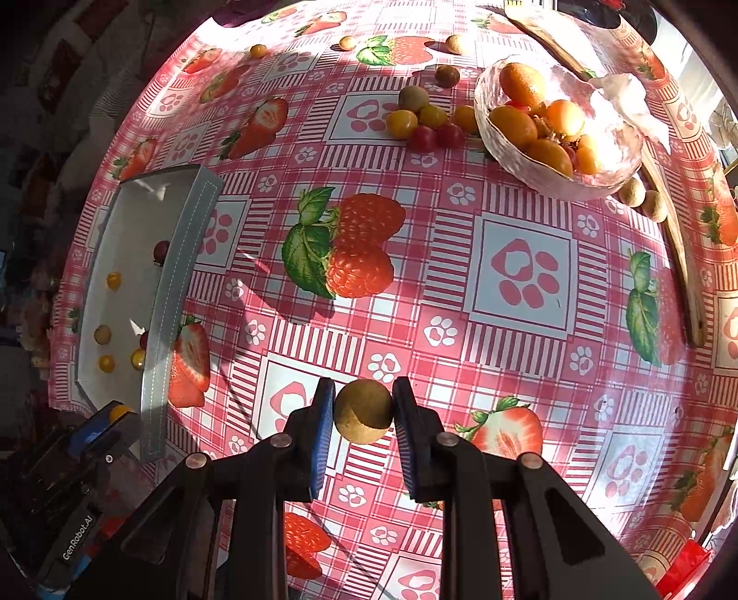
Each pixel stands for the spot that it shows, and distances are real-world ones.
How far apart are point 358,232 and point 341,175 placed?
2.12 inches

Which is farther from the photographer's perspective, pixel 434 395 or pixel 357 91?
pixel 357 91

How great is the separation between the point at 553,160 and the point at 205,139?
1.172ft

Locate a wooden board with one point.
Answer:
(682, 259)

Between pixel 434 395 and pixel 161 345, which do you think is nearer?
pixel 434 395

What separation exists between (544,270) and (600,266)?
5.0cm

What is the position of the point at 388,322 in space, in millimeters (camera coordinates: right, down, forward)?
(17, 5, 179)

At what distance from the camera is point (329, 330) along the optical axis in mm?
188

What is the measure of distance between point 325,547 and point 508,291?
233 mm

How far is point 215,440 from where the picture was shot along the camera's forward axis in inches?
8.02

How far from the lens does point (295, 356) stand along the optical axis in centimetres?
19.1

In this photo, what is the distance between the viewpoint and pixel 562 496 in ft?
0.150

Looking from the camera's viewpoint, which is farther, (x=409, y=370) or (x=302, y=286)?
(x=302, y=286)

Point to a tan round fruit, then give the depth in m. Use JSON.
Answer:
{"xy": [363, 411], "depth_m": 0.106}

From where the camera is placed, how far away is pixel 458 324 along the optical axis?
16.7 cm

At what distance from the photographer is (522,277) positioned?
160 millimetres

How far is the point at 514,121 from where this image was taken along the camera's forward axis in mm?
138

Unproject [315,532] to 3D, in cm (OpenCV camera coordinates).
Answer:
(-3.6, 16.9, 17.2)

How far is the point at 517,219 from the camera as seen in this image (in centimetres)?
16.4
